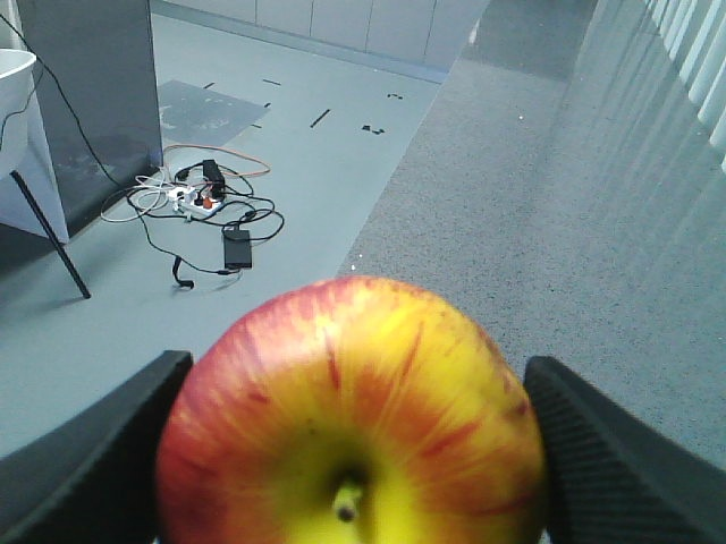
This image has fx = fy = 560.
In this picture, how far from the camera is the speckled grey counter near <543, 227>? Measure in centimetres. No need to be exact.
96
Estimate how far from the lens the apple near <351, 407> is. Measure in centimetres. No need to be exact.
9
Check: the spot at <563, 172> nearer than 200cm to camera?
Yes.
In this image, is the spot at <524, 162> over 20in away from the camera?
Yes.
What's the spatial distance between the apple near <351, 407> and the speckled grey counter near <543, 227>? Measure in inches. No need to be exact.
37
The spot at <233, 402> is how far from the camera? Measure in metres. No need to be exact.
0.10
